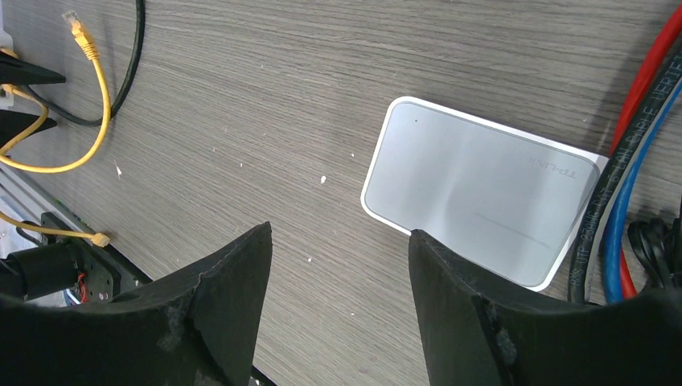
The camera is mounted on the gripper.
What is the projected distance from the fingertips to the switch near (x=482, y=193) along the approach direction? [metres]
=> Close to 0.025 metres.
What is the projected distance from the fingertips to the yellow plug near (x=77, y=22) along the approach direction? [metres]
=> Close to 0.301 metres.
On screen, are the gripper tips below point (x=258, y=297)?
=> No.
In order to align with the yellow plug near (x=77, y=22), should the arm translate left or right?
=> From what I can see, left.
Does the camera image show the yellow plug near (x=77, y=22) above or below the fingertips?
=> In the camera image, the yellow plug near (x=77, y=22) is above the fingertips.
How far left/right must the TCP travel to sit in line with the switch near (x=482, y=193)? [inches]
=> Something like 2.8 inches to the right.
